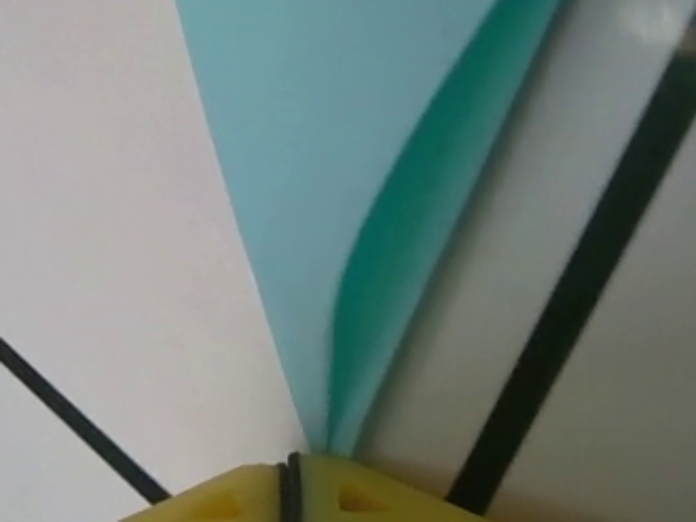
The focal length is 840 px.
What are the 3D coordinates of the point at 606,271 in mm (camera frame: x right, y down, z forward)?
(22, 1, 75)

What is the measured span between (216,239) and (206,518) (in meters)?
0.033

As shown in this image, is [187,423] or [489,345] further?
[187,423]

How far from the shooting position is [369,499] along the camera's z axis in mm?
82

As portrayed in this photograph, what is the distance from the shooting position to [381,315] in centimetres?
8.8

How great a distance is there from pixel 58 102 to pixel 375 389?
0.057 metres

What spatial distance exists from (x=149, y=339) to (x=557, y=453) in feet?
0.173

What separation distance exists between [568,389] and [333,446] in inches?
1.11

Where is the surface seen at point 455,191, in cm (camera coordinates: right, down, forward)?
(1.0, -0.7, 8.1)

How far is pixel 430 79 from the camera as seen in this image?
0.263ft

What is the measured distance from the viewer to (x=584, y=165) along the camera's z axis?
0.074 m

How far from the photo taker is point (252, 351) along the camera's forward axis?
98 millimetres

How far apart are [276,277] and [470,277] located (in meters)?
0.023

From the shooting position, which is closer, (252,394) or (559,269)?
(559,269)

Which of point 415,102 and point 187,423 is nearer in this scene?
point 415,102

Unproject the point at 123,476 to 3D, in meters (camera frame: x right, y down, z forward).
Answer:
(-0.031, 0.030, 0.115)

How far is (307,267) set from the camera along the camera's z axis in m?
0.092

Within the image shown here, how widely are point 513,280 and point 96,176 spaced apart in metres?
0.057

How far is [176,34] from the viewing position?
9.5 centimetres

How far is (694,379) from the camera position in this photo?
0.073 meters

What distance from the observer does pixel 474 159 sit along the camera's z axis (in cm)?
7.9
